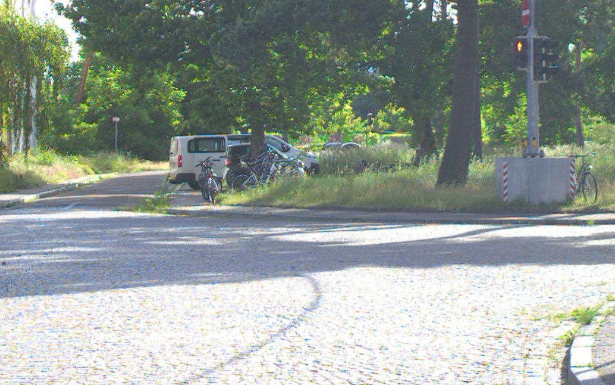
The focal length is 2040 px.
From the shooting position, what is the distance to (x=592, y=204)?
4037 cm

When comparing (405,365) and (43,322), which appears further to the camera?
(43,322)

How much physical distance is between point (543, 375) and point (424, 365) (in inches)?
32.1

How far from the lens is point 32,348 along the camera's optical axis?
604 inches

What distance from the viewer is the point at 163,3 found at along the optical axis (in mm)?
63117

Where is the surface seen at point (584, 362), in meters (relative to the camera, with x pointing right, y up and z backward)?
(1.99, -1.21, -14.67)

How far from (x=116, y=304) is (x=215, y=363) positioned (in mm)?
5320

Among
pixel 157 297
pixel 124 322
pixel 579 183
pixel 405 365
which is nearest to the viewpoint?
pixel 405 365

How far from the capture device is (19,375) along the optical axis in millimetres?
13403

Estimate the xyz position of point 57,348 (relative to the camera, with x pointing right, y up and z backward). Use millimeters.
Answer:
(-1853, -1151, -15115)

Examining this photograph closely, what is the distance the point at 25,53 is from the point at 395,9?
2894 cm

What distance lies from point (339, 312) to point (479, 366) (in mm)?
3916

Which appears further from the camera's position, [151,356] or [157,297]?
[157,297]

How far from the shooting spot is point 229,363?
14.1m

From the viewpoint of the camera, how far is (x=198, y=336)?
52.4 feet

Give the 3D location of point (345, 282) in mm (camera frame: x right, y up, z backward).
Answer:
(400, -950, -21671)

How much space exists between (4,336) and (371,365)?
3620 millimetres

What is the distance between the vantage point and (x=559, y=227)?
33917mm

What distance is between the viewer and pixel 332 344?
15486 mm

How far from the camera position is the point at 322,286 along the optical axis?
21.3 meters

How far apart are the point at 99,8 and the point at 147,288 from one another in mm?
39623

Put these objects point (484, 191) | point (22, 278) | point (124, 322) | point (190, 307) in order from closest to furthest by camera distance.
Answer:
point (124, 322) → point (190, 307) → point (22, 278) → point (484, 191)

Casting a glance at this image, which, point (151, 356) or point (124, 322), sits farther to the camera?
point (124, 322)
